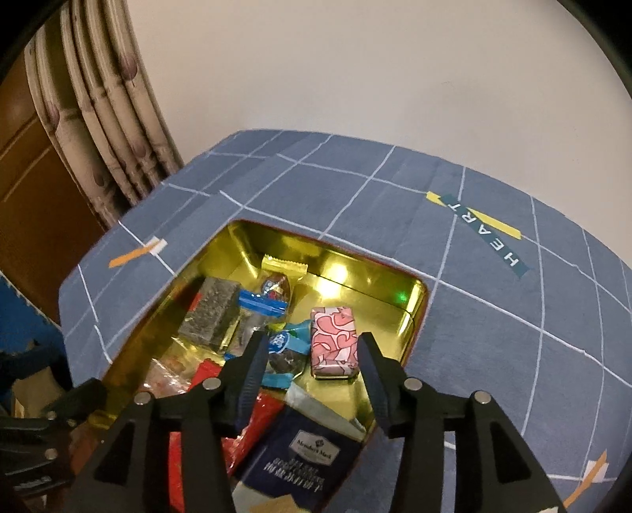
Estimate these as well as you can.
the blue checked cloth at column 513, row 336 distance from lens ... 152mm
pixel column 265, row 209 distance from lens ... 297mm
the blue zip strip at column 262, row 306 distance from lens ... 181mm
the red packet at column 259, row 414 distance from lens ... 119mm
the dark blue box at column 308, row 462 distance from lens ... 110mm
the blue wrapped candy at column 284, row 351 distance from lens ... 153mm
